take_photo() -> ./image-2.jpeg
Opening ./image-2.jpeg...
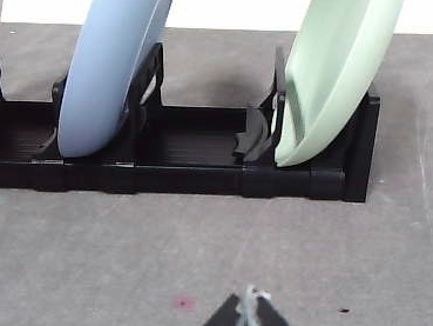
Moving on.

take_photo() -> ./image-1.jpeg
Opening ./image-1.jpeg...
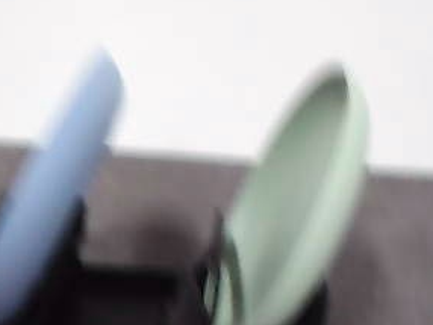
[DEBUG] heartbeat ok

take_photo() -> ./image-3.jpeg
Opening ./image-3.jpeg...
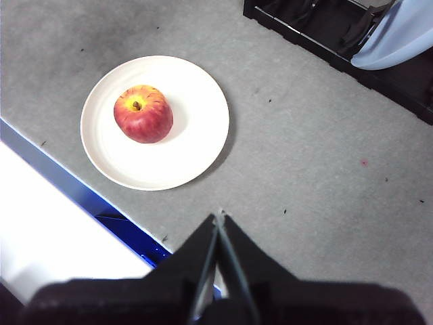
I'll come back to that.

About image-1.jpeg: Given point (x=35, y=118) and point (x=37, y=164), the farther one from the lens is point (x=35, y=118).
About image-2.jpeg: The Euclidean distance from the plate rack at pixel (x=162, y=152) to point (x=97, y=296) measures 0.163 metres.
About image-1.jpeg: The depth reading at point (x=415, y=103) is 0.777 metres.
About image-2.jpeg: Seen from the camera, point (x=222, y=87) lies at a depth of 0.569 metres.
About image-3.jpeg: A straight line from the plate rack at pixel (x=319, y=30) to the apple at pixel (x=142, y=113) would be 0.318 metres long.
